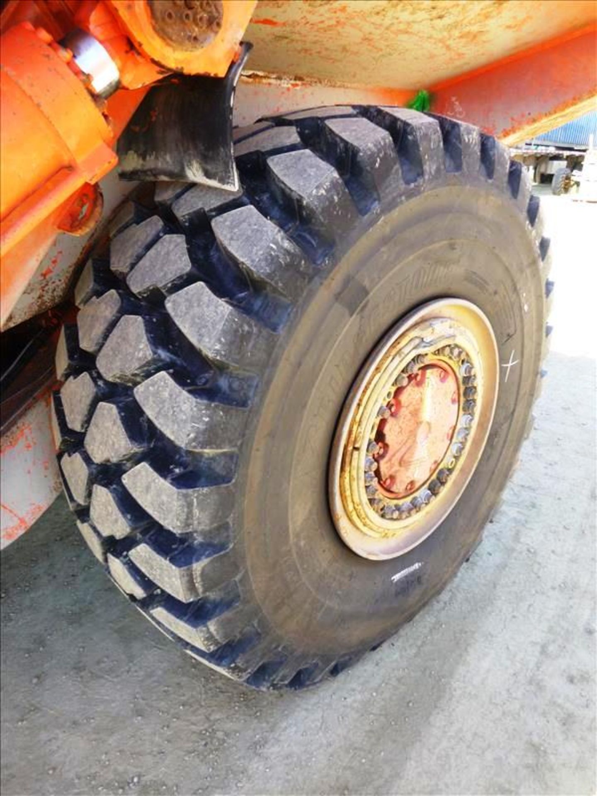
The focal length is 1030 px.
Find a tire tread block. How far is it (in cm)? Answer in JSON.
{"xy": [189, 416], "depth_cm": 231.5}
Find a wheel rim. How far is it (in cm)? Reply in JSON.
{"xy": [412, 428], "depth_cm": 294.9}
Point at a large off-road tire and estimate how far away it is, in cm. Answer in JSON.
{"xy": [277, 377], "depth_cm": 240.6}
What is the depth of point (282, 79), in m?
2.894
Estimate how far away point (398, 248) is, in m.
2.613
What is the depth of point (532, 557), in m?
3.863
